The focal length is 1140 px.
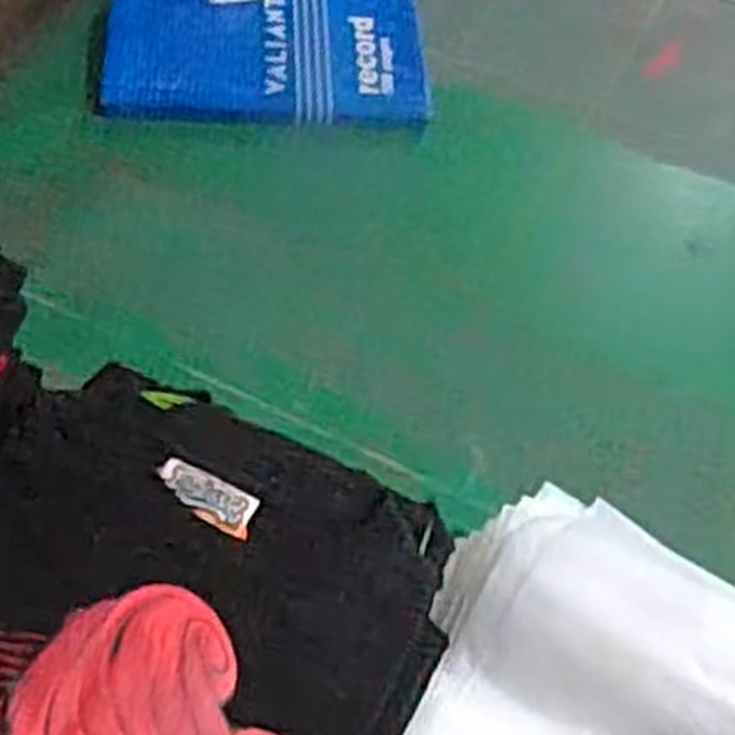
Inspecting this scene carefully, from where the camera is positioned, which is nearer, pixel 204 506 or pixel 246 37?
pixel 204 506

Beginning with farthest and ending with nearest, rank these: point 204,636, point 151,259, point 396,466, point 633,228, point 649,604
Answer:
point 633,228 > point 151,259 > point 396,466 > point 649,604 > point 204,636

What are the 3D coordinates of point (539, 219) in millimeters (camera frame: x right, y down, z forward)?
(138, -121, 949)

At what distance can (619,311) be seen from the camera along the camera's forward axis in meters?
0.896

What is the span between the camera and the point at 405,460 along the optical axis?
0.769 meters

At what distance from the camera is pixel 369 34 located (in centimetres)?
105.9

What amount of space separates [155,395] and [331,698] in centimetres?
17.9

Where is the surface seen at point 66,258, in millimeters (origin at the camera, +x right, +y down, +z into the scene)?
(-221, -80, 813)

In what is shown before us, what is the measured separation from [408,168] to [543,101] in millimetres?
189

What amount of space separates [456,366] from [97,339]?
0.260 meters

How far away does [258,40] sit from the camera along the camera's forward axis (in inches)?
40.93

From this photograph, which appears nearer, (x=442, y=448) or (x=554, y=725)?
(x=554, y=725)

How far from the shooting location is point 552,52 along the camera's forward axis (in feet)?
3.721

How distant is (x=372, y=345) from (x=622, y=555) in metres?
0.293

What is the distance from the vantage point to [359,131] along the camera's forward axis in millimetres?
1000

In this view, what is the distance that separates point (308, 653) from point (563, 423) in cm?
30.6

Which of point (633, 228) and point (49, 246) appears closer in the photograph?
point (49, 246)

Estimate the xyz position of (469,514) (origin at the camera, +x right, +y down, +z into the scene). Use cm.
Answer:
(6.4, 9.4, 74.7)

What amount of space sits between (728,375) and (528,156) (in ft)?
0.877

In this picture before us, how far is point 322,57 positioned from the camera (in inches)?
40.62

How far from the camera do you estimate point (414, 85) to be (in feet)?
3.384

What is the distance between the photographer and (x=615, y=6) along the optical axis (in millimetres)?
1189

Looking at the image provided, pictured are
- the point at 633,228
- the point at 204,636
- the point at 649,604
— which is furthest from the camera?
the point at 633,228
